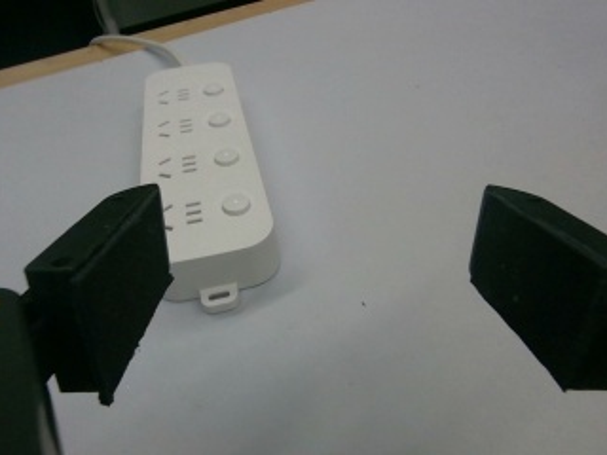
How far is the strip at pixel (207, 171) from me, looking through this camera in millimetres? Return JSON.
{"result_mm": 235}

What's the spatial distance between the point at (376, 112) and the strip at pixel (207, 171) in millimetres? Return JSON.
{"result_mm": 162}

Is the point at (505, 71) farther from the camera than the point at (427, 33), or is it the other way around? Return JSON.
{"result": "point at (427, 33)"}

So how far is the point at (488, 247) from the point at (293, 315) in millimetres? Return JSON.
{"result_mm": 123}

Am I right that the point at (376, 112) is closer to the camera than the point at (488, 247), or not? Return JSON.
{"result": false}

